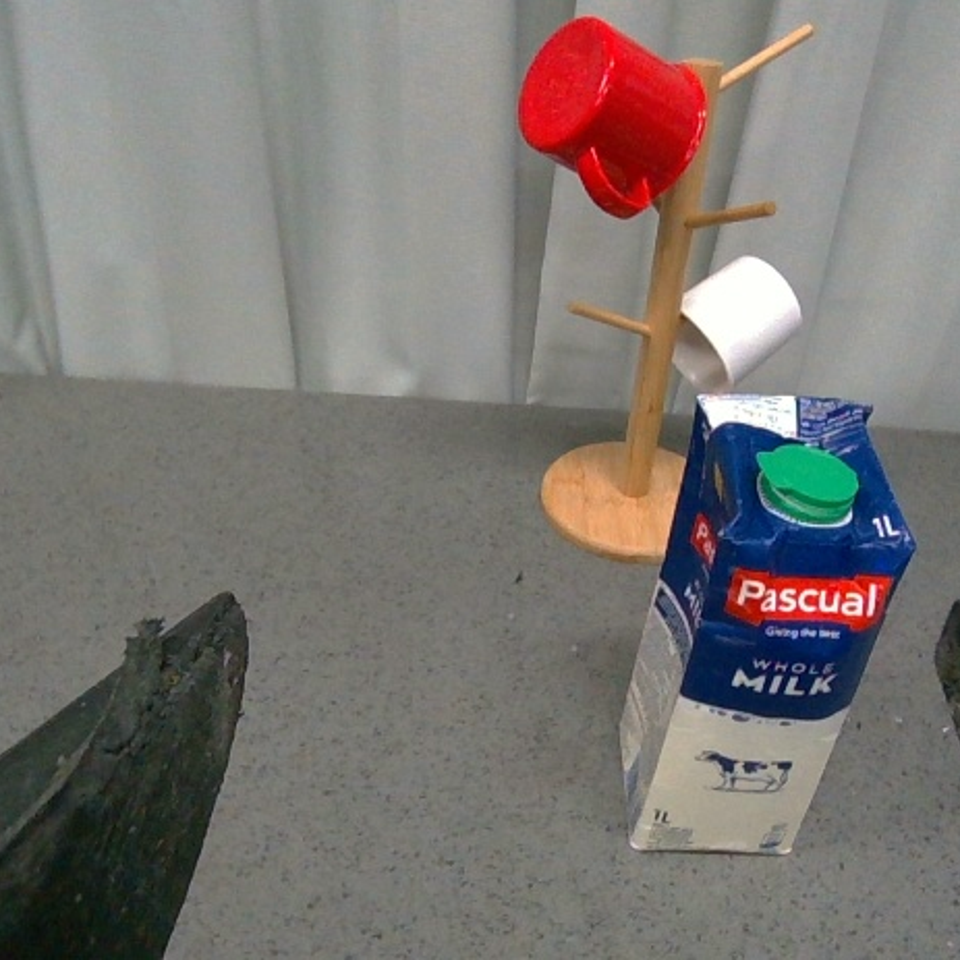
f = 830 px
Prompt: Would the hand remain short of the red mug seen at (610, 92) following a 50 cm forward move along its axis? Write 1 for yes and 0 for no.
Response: 0

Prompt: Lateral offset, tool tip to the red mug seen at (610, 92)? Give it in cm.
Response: 3.8 cm right

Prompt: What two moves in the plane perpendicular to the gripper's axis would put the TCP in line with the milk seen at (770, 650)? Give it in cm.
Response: 8.0 cm right and 12.7 cm down

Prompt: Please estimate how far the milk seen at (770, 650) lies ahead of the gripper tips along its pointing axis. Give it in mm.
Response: approx. 136 mm

